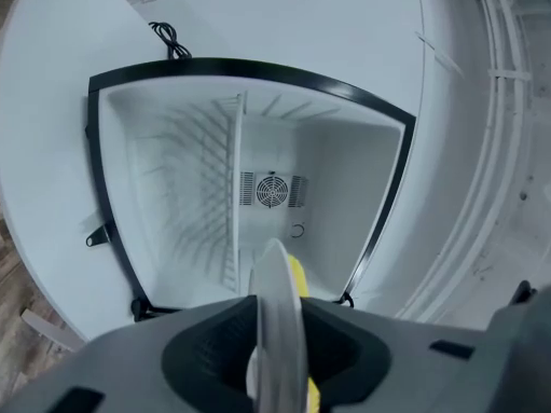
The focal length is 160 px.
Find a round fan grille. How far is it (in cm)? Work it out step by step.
Position in the image: (273, 190)
Edges: (261, 180), (282, 202)
Apparent span = √((282 − 261)² + (202 − 180)²) = 30 px
Real span ≈ 7.8 cm
Depth = focal length × real span / apparent span = 160 × 7.8 / 30 = 41.6 cm
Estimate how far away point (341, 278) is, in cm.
33.6
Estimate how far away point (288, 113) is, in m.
0.261
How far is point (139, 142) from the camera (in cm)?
20.0
